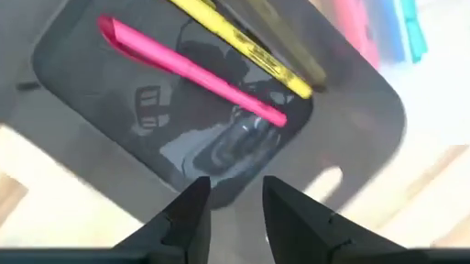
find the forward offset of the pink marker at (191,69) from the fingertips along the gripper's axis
98 mm or so.

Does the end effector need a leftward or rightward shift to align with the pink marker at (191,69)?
Left, judging by the image.

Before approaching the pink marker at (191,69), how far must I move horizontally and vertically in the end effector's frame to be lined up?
It's 24 mm left and 33 mm up in the gripper's frame.

